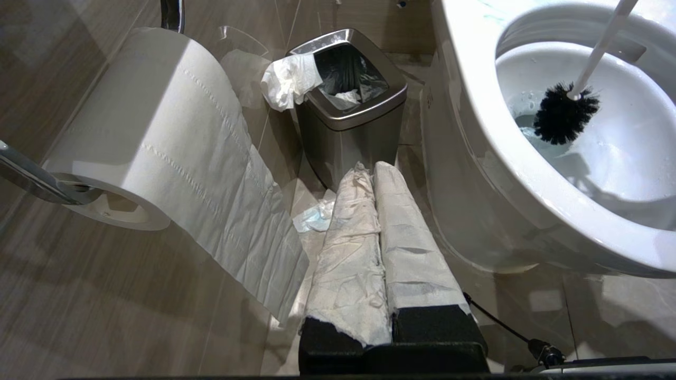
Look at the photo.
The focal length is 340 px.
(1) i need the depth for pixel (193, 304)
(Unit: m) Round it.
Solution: 0.42 meters or so.
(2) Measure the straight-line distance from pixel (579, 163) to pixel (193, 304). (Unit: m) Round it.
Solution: It's about 0.64 meters.
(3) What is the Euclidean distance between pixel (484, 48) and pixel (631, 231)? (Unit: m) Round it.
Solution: My estimate is 0.30 meters.
